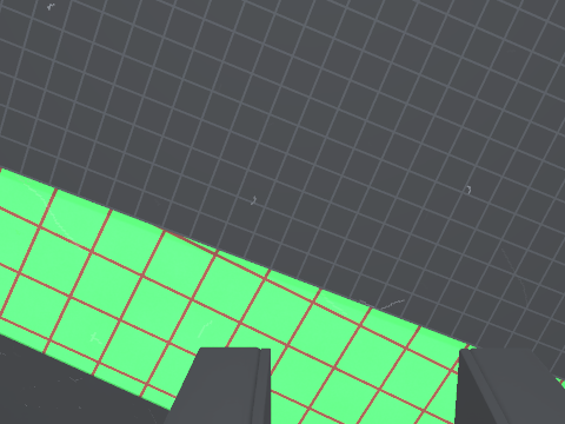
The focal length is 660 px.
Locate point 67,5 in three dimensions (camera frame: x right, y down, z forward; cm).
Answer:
(-6.5, -6.3, 20.2)

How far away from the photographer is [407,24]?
7.93 inches

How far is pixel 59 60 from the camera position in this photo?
0.679 feet

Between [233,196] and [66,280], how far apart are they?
2.63 inches

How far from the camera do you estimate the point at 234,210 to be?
8.64 inches

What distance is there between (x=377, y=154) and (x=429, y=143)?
1.7 cm

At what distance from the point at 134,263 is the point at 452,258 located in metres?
0.108

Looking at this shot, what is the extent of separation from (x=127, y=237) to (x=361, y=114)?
89mm

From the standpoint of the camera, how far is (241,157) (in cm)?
21.4

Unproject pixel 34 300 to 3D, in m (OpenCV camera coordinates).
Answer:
(-0.087, 0.031, 0.233)

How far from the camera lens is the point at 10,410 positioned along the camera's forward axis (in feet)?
3.678

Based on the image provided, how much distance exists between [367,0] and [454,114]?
0.045m

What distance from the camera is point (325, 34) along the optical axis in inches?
7.99

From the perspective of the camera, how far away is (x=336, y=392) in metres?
0.242

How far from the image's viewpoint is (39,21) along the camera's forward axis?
0.668ft

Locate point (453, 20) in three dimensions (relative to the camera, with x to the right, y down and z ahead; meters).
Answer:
(0.052, -0.058, 0.201)

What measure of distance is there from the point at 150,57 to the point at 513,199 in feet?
0.412

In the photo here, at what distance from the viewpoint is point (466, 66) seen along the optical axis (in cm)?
20.5
